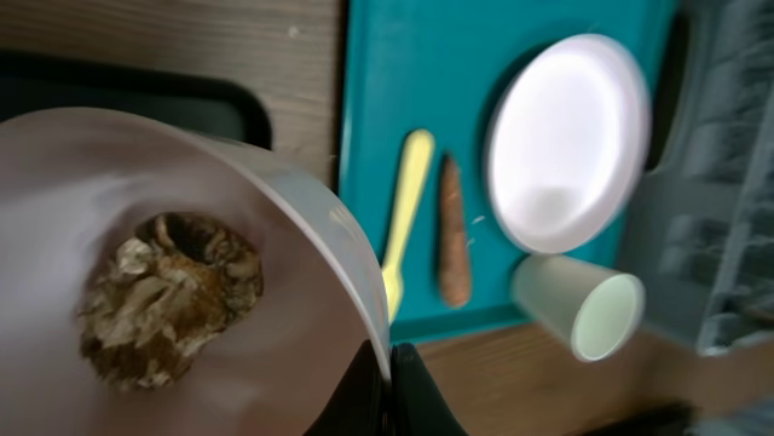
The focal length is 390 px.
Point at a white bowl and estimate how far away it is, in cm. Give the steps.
Location: (571, 120)
Edges: (550, 251), (586, 34)
Apparent size = √((586 - 550)² + (251 - 34)²) = 220 px
Physical size ≈ 18.5 cm
Distance = focal length × physical size / apparent size = 390 × 18.5 / 220 = 32.8 cm
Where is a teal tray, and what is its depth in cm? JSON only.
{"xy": [439, 52], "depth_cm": 28.2}
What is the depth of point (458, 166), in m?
0.314
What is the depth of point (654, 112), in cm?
39.4
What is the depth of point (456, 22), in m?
0.281
